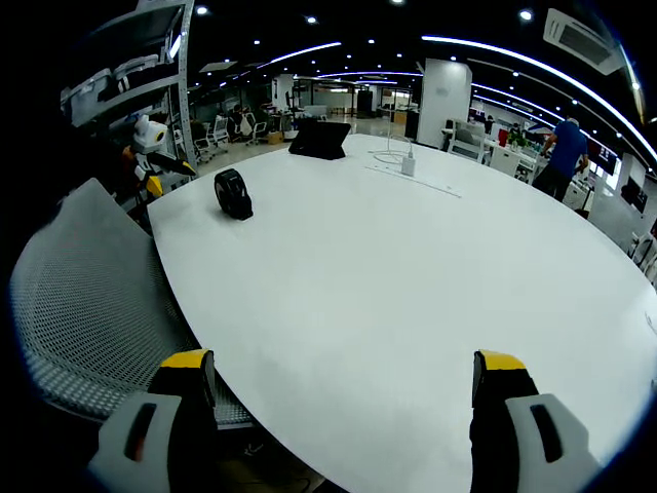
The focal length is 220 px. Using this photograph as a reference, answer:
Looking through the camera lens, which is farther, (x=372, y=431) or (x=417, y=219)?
(x=417, y=219)

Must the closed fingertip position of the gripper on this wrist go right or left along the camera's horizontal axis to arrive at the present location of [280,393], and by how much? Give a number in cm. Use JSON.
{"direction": "left", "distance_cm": 5.4}

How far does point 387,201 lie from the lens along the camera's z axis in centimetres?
44.3

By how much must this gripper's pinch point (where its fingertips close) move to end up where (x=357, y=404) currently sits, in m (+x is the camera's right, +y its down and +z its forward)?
(0.013, 0.068, 0.027)

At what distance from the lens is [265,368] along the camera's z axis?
176 mm

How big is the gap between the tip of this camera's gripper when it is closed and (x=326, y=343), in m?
0.082

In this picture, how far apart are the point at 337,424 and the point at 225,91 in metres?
7.110

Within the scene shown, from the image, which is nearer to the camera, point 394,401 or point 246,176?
point 394,401

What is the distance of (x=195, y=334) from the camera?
0.196m

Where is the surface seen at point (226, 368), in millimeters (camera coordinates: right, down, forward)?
(-108, 113, 171)

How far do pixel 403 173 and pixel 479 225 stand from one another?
27.9cm

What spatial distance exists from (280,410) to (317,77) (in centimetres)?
731.0

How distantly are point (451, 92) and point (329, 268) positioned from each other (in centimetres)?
600.7

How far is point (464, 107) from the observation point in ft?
12.563

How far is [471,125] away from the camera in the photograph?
2213 millimetres

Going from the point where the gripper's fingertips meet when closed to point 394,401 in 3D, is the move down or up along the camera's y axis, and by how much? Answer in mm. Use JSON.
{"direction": "down", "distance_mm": 68}

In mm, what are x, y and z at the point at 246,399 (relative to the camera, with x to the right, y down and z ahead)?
(-81, 131, 150)

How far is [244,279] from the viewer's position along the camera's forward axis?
0.266m

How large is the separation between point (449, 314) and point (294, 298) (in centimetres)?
18.2

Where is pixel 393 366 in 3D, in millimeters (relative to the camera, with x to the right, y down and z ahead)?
(53, 107, 180)

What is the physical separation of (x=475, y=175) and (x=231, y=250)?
2.768ft

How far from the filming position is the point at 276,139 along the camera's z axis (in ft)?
14.420

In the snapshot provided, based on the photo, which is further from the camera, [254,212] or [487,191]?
[487,191]

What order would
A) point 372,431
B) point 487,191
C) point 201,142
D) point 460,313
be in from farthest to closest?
1. point 201,142
2. point 487,191
3. point 460,313
4. point 372,431

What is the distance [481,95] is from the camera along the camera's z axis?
3.757m

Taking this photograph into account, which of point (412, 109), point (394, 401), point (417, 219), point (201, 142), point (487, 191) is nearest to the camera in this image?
point (394, 401)

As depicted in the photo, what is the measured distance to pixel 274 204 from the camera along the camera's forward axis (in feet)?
1.409
